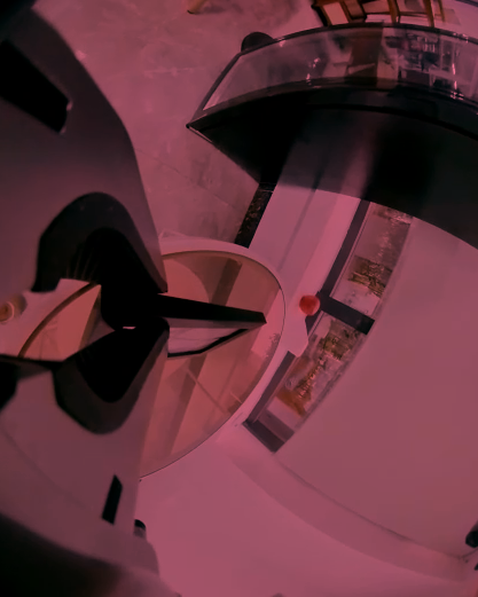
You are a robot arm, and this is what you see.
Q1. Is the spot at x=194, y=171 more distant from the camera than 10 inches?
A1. Yes.

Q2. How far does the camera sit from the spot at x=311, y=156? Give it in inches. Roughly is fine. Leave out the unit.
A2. 15

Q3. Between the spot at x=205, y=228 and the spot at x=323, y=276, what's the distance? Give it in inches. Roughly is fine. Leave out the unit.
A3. 21

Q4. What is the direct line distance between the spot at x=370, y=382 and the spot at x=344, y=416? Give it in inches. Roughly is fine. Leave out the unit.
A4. 8

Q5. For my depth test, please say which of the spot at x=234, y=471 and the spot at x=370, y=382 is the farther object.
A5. spot at x=234, y=471

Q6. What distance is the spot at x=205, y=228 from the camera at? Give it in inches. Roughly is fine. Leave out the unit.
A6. 25

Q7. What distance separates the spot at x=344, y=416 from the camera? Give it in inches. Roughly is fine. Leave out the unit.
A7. 22

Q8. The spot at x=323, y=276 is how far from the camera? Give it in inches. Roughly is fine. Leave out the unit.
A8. 28

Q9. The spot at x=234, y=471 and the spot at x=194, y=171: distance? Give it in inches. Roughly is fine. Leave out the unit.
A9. 53

